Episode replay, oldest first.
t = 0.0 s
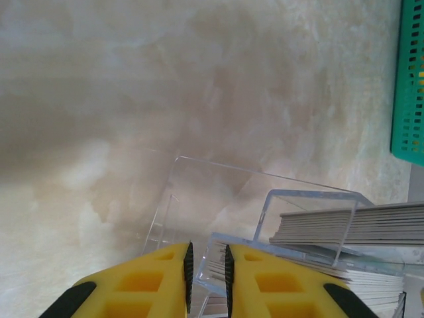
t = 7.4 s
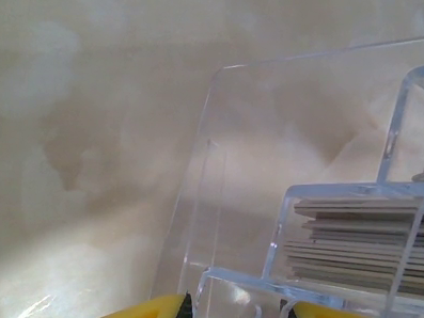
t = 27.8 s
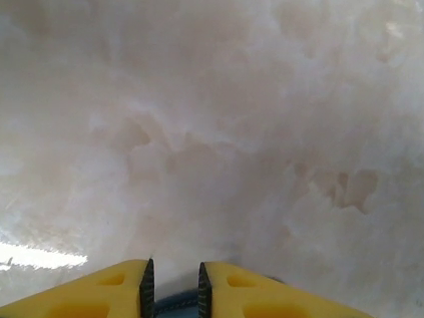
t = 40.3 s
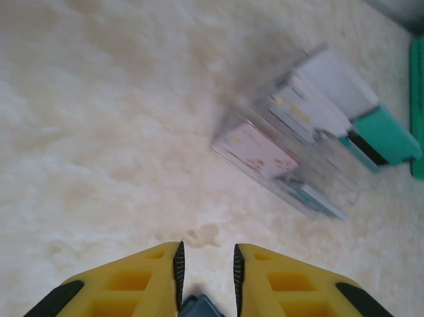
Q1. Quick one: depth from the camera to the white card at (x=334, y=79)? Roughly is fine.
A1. Approximately 10 inches

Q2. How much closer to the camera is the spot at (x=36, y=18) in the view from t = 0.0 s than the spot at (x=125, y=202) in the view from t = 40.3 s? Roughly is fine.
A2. 6 inches

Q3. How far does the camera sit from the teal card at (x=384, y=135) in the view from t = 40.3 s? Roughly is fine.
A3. Approximately 11 inches

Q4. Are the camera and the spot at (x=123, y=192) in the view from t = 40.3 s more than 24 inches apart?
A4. No

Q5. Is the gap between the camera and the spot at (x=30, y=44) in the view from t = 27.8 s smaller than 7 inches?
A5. Yes

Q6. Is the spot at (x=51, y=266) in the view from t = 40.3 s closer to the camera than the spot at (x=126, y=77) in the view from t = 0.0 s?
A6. No

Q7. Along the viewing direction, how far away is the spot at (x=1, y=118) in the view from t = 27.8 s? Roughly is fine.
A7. Approximately 5 inches

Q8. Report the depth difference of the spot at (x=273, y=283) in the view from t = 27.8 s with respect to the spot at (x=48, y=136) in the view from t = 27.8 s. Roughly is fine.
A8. Approximately -2 inches

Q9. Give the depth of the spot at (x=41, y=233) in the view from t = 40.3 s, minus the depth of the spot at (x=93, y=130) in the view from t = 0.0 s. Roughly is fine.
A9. 4 inches

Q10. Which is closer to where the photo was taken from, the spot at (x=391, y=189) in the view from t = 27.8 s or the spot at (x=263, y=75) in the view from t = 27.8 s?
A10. The spot at (x=263, y=75) in the view from t = 27.8 s

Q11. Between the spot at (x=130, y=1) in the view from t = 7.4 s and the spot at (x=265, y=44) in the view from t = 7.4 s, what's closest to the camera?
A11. The spot at (x=130, y=1) in the view from t = 7.4 s

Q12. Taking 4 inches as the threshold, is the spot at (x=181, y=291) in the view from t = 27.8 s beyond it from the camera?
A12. Yes

